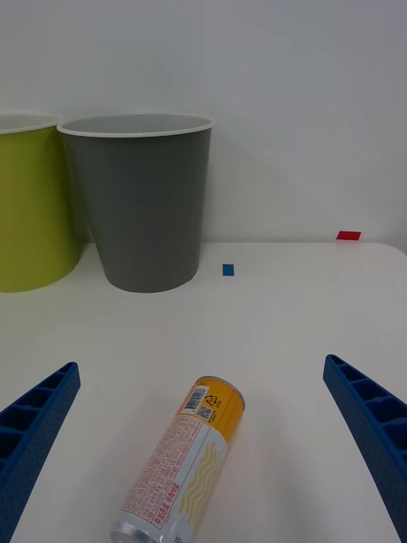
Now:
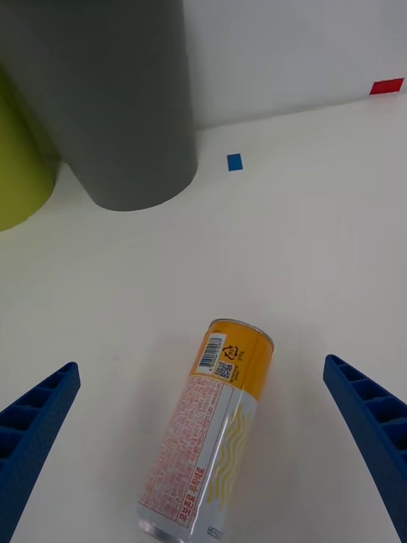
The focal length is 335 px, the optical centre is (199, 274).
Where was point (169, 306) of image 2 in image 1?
[160, 370]
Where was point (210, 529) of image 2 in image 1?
[178, 538]
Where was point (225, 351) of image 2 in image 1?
[206, 399]
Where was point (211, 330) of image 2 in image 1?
[197, 384]
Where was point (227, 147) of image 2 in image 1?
[224, 257]
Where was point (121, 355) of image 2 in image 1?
[114, 403]
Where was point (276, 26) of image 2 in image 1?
[270, 182]
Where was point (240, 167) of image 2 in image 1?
[232, 274]
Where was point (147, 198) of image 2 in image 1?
[155, 285]
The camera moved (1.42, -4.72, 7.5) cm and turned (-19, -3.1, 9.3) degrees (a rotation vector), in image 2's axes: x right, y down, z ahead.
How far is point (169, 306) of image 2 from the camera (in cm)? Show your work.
In image 1: (160, 370)
Lens distortion: small
Without the rotation = (160, 370) rotated by (19, 3.1, -9.3) degrees = (186, 260)
Disparity in y = 260 − 306 = -46 px
Pixels from centre = 260 − 274 = -14 px
Depth = (focal length × move down − pixels from centre × move ahead) / disparity = (335 × (-4.72) − (-14) × 7.5) / (-46) = (-1581.2 − (-105)) / (-46) = -1476.2 / (-46) = 32.1 cm
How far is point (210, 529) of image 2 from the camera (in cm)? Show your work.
In image 1: (178, 538)
Lens distortion: too large to triangulate
Estimated depth ≈ 17.7 cm
